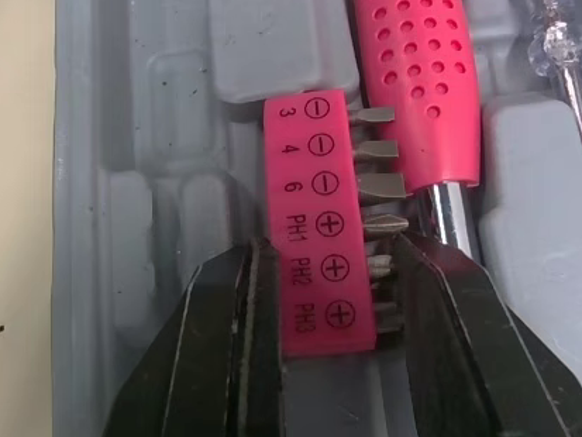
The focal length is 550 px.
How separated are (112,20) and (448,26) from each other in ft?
0.237

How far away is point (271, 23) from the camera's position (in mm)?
110

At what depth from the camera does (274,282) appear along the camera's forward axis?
8.5 cm

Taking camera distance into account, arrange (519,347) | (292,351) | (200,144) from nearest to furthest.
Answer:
(519,347), (292,351), (200,144)

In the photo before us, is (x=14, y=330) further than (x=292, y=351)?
Yes

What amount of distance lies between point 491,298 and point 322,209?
0.115 ft

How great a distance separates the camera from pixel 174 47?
0.401 feet

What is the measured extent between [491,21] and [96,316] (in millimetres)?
99

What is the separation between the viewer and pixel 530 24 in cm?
11.2

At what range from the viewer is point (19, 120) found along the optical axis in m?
0.133

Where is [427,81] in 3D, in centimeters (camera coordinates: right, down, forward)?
(2.6, -2.6, 10.4)

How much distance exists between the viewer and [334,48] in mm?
111

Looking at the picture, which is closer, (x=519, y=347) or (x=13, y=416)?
(x=519, y=347)

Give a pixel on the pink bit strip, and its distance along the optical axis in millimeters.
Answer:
[314, 220], 98 millimeters

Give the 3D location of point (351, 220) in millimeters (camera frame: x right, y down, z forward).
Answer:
(11, 0, 98)

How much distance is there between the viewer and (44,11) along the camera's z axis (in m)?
0.138

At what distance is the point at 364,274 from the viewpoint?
95 millimetres

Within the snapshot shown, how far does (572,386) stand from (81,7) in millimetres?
113
